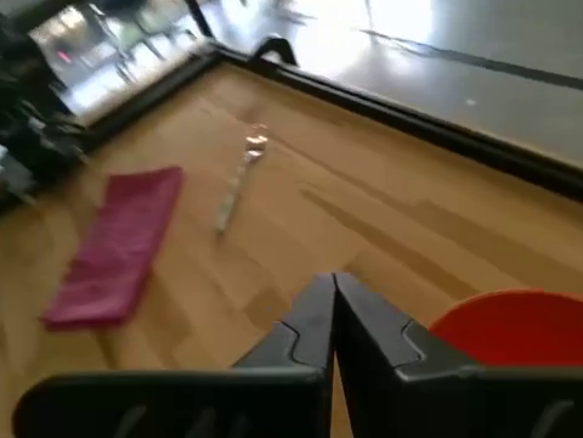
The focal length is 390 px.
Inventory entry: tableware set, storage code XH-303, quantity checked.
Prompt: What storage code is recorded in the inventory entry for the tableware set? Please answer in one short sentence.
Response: The recorded storage code is XH-303.

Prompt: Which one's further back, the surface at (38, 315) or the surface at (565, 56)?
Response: That would be the surface at (565, 56).

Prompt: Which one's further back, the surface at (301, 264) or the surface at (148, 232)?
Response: The surface at (148, 232) is the more distant one.

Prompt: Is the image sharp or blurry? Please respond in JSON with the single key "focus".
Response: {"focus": "blurry"}

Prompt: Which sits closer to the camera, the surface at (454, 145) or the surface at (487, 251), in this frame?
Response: The surface at (487, 251).

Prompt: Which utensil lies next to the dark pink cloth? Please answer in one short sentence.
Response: A silver fork lies to the right of the dark pink cloth.

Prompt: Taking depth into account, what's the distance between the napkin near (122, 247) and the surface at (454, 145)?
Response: 40.8 cm

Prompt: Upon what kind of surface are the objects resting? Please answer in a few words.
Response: A wooden tabletop

